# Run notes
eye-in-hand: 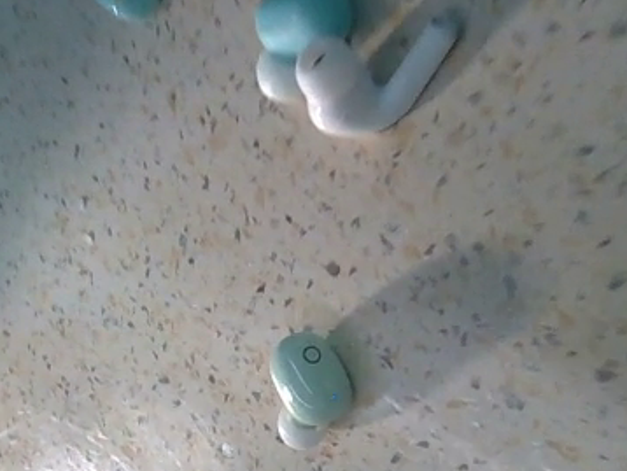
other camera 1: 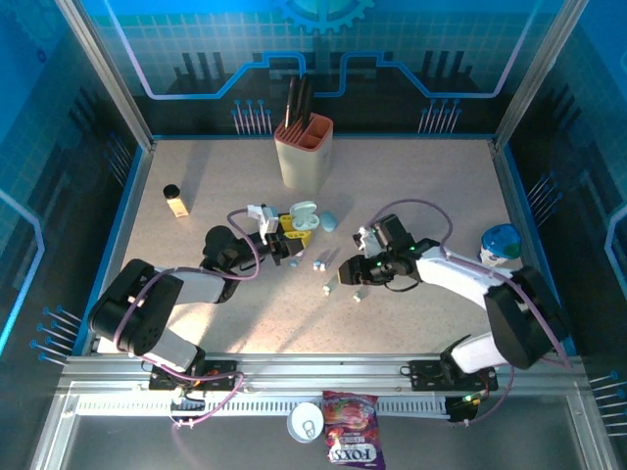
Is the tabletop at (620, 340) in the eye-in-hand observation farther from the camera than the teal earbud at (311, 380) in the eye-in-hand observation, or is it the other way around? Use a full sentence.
Of the tabletop at (620, 340) in the eye-in-hand observation and the teal earbud at (311, 380) in the eye-in-hand observation, the more distant from the viewpoint is the teal earbud.
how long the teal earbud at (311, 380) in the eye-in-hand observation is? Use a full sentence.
Based on the photo, the length of the teal earbud at (311, 380) in the eye-in-hand observation is estimated at 1.0 inches.
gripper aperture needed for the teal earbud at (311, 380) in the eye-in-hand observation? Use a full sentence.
From the image, the width of the teal earbud at (311, 380) in the eye-in-hand observation is estimated at 0.6 inches.
